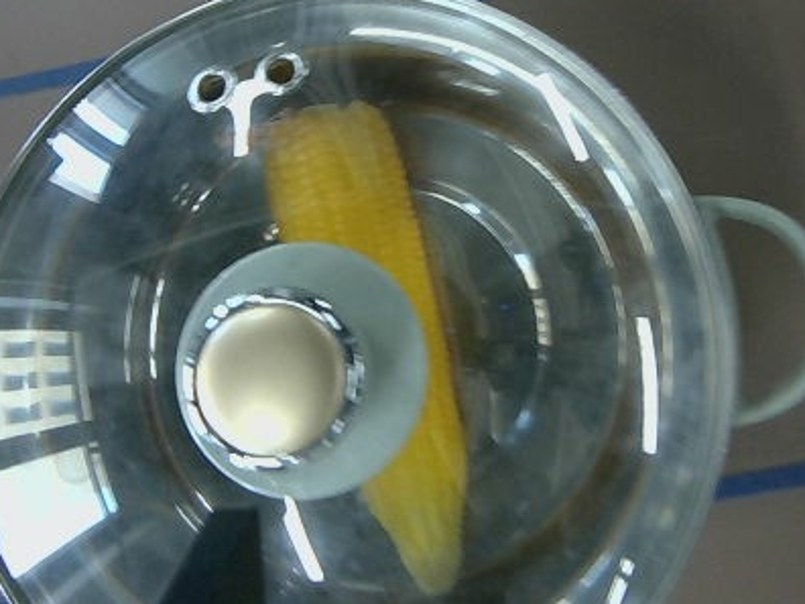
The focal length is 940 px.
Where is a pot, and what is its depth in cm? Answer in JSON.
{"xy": [346, 265], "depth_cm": 25.7}
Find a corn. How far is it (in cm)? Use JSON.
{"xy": [336, 177], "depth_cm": 32.7}
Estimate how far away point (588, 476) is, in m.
0.325
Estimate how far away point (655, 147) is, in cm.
28.1
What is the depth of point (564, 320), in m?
0.352
